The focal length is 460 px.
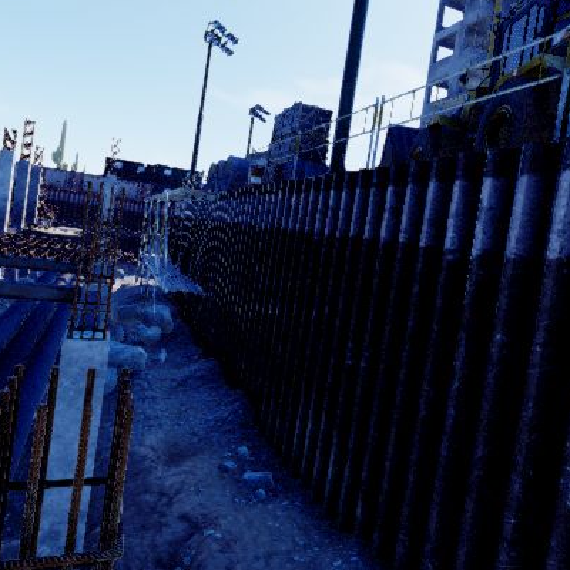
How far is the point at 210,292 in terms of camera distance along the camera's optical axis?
1807cm

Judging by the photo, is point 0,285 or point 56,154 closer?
point 0,285

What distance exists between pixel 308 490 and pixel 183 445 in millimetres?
3565

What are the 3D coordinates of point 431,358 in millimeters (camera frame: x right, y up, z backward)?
(1885, -922, -5990)

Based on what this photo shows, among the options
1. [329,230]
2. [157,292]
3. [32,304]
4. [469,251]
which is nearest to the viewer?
[469,251]

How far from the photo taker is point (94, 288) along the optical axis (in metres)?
10.9

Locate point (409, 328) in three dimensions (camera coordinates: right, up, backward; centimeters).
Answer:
(174, -58, -644)

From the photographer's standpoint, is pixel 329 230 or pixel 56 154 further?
pixel 56 154

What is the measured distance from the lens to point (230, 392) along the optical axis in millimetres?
13722

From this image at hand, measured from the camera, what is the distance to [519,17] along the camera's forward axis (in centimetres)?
944

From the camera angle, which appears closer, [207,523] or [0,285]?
[207,523]

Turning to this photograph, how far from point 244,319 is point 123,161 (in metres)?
52.0

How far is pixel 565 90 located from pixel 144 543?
28.4 ft

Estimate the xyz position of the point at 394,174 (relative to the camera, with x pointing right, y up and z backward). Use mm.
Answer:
(1717, 1762, -7078)

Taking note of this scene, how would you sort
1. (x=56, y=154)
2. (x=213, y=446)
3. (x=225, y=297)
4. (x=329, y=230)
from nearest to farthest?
(x=329, y=230) → (x=213, y=446) → (x=225, y=297) → (x=56, y=154)

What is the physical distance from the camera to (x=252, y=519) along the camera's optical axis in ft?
25.9

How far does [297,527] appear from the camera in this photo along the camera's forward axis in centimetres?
773

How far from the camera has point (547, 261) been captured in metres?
4.53

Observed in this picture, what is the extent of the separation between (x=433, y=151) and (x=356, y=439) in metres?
7.24

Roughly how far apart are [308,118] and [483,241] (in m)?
9.80

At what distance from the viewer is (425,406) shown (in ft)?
19.8

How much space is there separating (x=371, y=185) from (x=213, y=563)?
20.7ft

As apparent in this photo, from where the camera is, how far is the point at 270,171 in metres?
15.3
